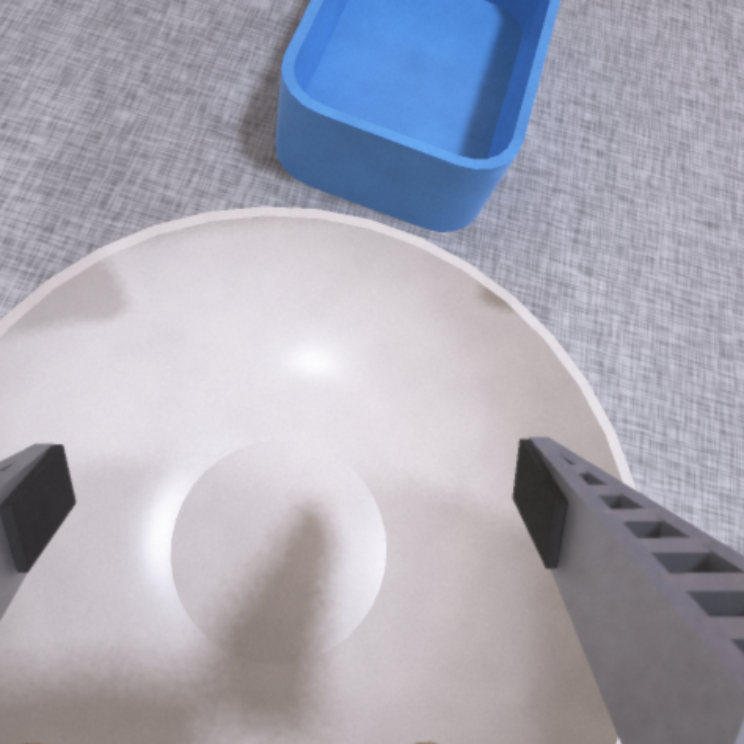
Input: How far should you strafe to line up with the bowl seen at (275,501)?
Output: Something like 1.1cm left.
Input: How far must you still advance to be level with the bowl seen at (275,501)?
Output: Roughly 6.0cm ahead of the tips.
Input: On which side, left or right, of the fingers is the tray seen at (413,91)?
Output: Right, no doubt.
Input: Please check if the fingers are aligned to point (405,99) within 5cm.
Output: No
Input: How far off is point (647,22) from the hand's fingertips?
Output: About 32.8cm.
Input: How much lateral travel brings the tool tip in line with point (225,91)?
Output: 3.9cm left, roughly.
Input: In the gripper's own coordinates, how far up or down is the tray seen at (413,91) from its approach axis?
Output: Go 8.0cm up.
